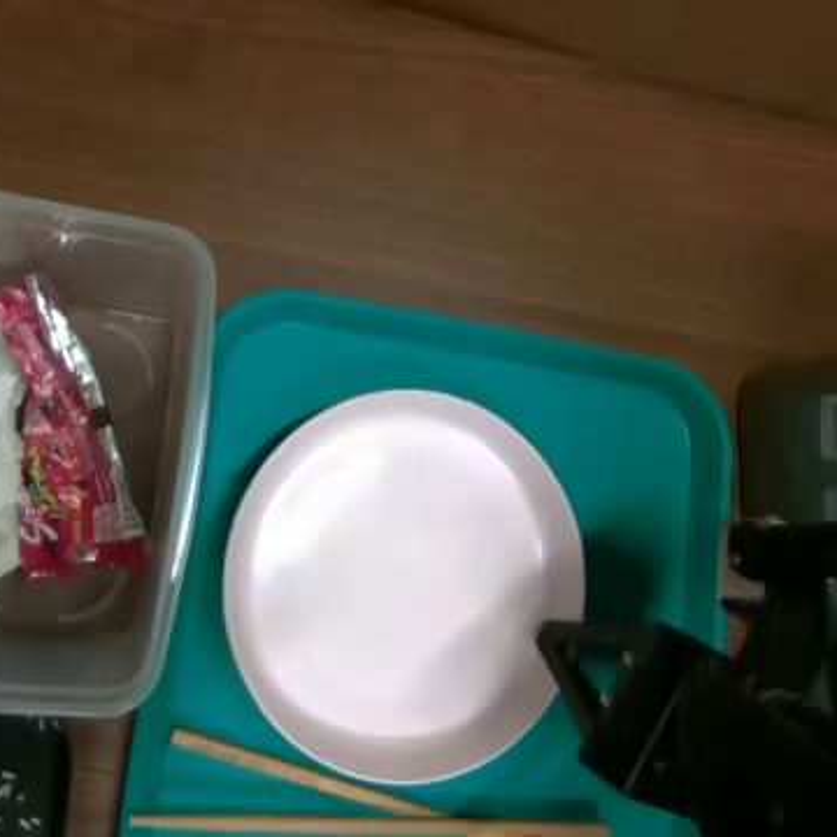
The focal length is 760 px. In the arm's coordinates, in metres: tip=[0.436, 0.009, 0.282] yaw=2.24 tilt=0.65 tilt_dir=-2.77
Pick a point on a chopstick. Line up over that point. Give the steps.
Chopstick: at (203, 745)
Going straight down, the gripper lands at: (189, 578)
Error right in the image ≈ 0.010 m
Error up in the image ≈ -0.078 m
Image right, in the arm's axes = (cos(yaw), sin(yaw)) = (cos(2.24), sin(2.24)) = (-0.620, 0.784)
Image up, in the arm's axes = (-sin(yaw), cos(yaw)) = (-0.784, -0.620)
Move = error right × image right + error up × image up = 0.010 × (-0.620, 0.784) + (-0.078) × (-0.784, -0.620) = (0.055, 0.056) m
New position = tip + move = (0.436, 0.009) + (0.055, 0.056) = (0.491, 0.065) m
Distance to move = √(0.055² + 0.056²) = 0.078 m
Already lined up (within 0.02 m)? 0.078 ≥ 0.02, so no
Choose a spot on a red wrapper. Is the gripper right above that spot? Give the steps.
Red wrapper: at (77, 514)
Going straight down, the gripper lands at: (189, 578)
Error right in the image ≈ -0.053 m
Error up in the image ≈ 0.030 m
Image right, in the arm's axes = (cos(yaw), sin(yaw)) = (cos(2.24), sin(2.24)) = (-0.620, 0.784)
Image up, in the arm's axes = (-sin(yaw), cos(yaw)) = (-0.784, -0.620)
Move = error right × image right + error up × image up = -0.053 × (-0.620, 0.784) + 0.030 × (-0.784, -0.620) = (0.009, -0.060) m
New position = tip + move = (0.436, 0.009) + (0.009, -0.060) = (0.445, -0.051) m
Distance to move = √(0.009² + (-0.060)²) = 0.061 m
Lined up (within 0.02 m)? 0.061 ≥ 0.02, so no
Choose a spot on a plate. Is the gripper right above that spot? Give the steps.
Plate: at (403, 547)
Going straight down, the gripper lands at: (189, 578)
Error right in the image ≈ 0.109 m
Error up in the image ≈ 0.017 m
Image right, in the arm's axes = (cos(yaw), sin(yaw)) = (cos(2.24), sin(2.24)) = (-0.620, 0.784)
Image up, in the arm's axes = (-sin(yaw), cos(yaw)) = (-0.784, -0.620)
Move = error right × image right + error up × image up = 0.109 × (-0.620, 0.784) + 0.017 × (-0.784, -0.620) = (-0.081, 0.075) m
New position = tip + move = (0.436, 0.009) + (-0.081, 0.075) = (0.355, 0.084) m
Distance to move = √((-0.081)² + 0.075²) = 0.110 m
Lined up (within 0.02 m)? 0.110 ≥ 0.02, so no
